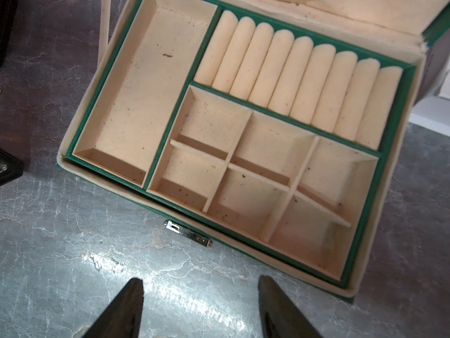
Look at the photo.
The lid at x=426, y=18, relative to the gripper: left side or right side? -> right
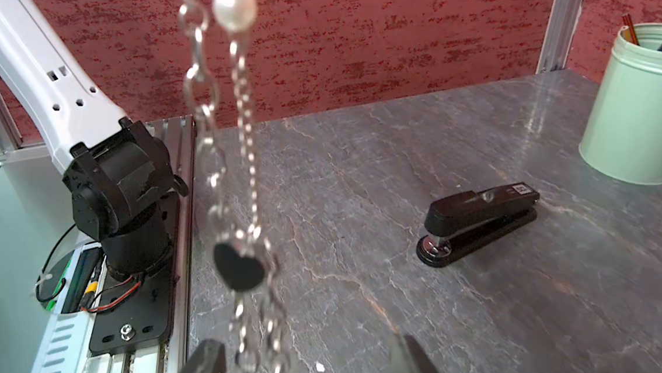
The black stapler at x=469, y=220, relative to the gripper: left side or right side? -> right
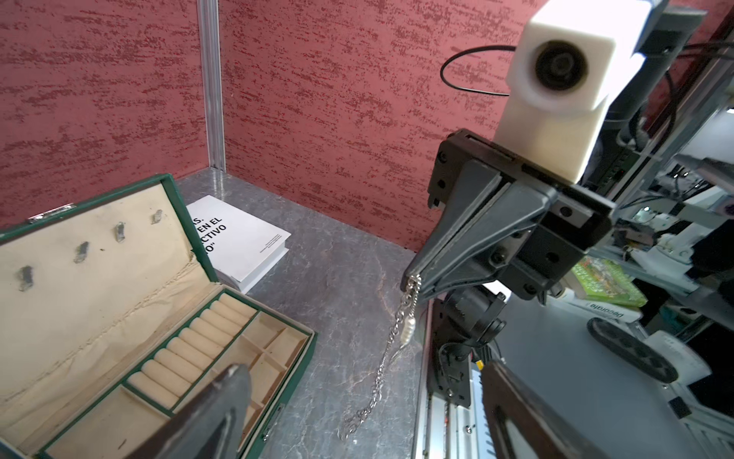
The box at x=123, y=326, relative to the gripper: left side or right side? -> left
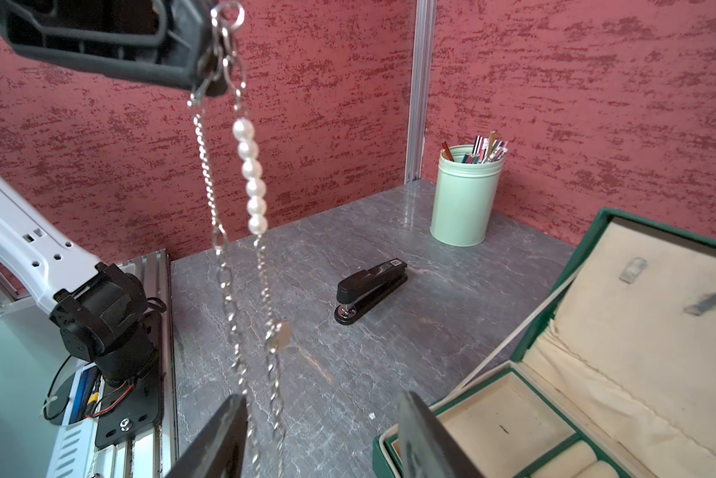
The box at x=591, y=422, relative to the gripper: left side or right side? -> right
